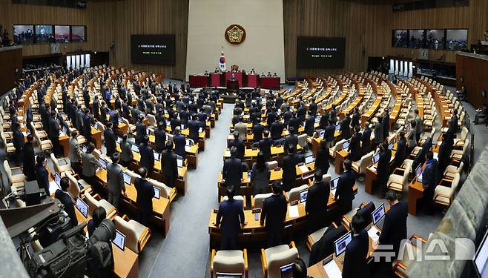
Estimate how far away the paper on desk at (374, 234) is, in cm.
610.5
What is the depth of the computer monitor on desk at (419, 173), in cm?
862.5
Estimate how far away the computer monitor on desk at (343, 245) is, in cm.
541.4
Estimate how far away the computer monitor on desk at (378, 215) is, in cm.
639.5
